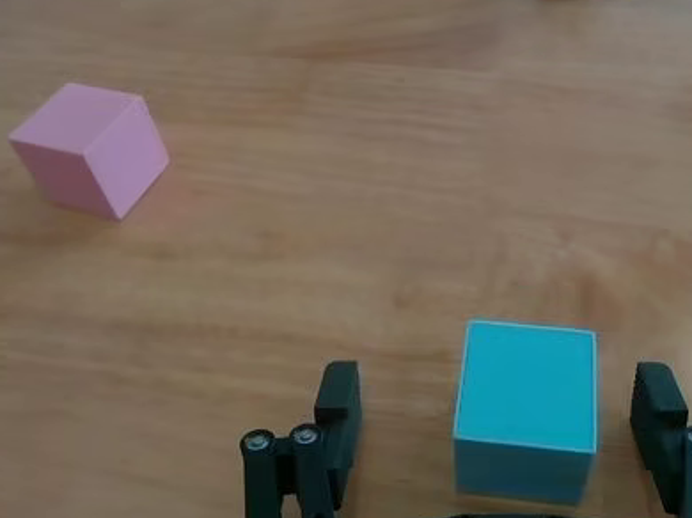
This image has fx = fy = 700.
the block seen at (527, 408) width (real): 1.2 in
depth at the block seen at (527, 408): 5.8 in
